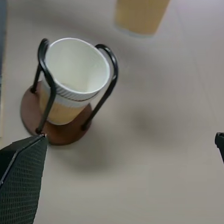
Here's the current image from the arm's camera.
what depth is the spot at (59, 106) at
A rough figure will do. Tell me briefly. -> Approximately 0.28 metres.
How far back from the lens is the spot at (2, 192)? A rough figure will do. Answer in a sentence. -> I'd say 0.06 metres.
Estimate depth: the holder located at (61, 129). A rough figure will do. Tell me briefly. -> Approximately 0.34 metres.
What's the distance to the spot at (29, 87) from the camera position? A rough figure will do. Tell me briefly. -> 0.35 metres or so.
camera distance: the spot at (76, 62) less than the spot at (198, 96)? -> yes
Guess how far the spot at (24, 85) is from the lens. A rough figure will do. Answer in a sentence. -> The camera is 0.35 metres from the spot at (24, 85).
